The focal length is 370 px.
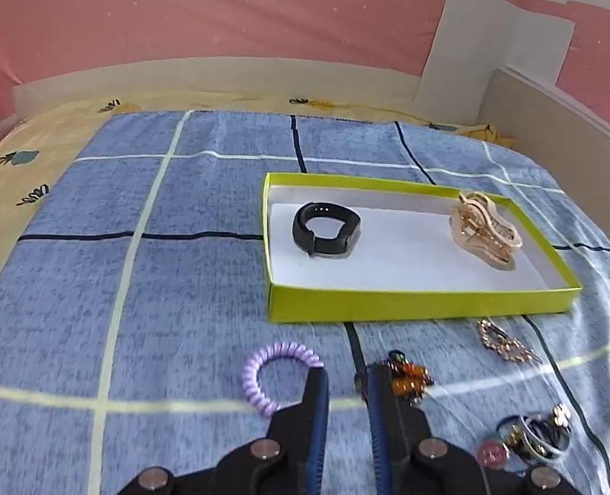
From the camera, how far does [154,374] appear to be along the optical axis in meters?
0.20

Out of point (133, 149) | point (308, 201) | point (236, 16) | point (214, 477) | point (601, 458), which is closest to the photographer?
point (214, 477)

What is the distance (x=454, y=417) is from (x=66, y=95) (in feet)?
5.41

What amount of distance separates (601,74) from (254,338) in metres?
1.27

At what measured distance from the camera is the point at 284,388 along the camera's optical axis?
203 millimetres

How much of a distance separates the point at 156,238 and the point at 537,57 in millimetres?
1464

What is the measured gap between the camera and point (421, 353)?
23.2 centimetres

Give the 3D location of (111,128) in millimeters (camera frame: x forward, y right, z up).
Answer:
(465, -285, 178)

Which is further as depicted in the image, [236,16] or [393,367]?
[236,16]

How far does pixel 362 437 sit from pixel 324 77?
137.2 cm

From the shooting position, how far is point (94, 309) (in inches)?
8.97

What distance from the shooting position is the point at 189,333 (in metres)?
0.23

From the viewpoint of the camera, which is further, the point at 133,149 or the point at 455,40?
the point at 455,40

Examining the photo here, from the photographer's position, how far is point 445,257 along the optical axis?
0.32 meters

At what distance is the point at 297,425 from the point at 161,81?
1462mm

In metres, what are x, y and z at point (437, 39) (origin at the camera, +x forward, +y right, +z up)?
(1.221, 0.491, 0.839)

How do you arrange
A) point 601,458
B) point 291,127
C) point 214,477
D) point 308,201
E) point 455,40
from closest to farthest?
point 214,477 → point 601,458 → point 308,201 → point 291,127 → point 455,40

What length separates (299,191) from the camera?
34.6 centimetres

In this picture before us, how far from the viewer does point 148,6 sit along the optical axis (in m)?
1.05

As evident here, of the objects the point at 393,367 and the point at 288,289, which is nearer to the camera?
the point at 393,367

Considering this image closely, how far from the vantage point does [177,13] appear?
1091 mm

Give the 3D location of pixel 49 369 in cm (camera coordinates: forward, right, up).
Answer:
(18.5, -16.7, -7.2)

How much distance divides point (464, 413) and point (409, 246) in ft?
0.54
